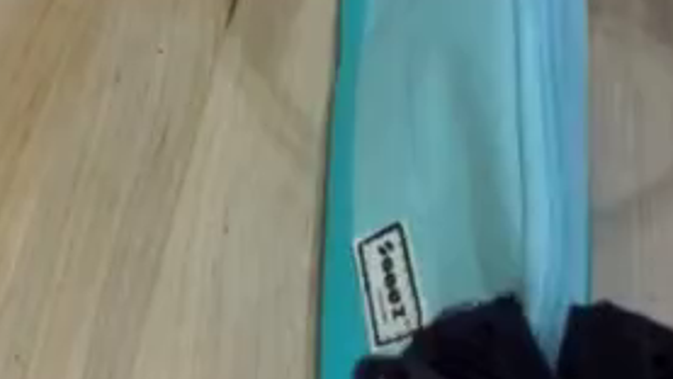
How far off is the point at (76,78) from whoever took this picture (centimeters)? ~32.7 cm
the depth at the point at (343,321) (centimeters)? ~25.8 cm
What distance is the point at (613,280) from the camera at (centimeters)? ~30.3 cm
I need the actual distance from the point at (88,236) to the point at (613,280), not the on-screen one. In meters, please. ~0.179 m
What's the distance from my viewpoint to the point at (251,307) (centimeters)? ~28.6 cm
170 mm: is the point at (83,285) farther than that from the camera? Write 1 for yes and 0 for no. 1
